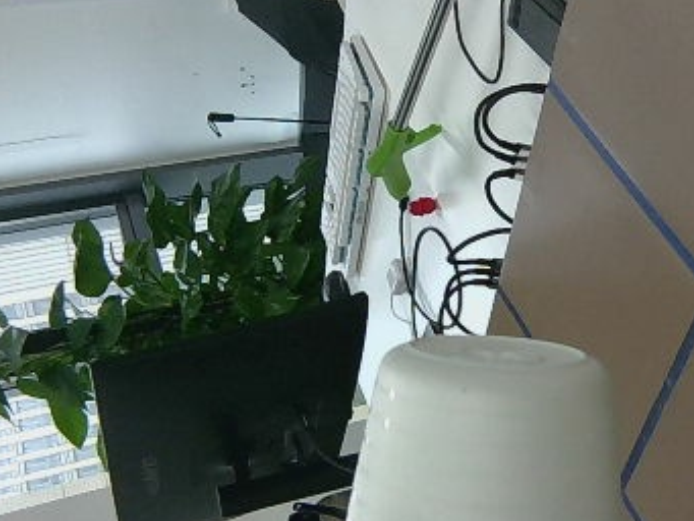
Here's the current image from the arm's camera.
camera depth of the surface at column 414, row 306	137 cm
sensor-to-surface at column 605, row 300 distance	72 cm
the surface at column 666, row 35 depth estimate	59 cm
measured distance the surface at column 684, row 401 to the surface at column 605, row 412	47 cm
